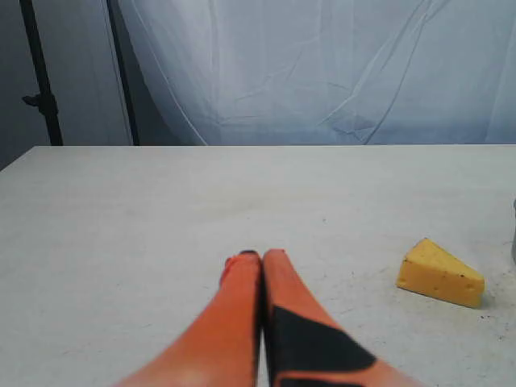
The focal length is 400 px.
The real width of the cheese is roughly 4.3 centimeters.
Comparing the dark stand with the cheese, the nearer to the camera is the cheese.
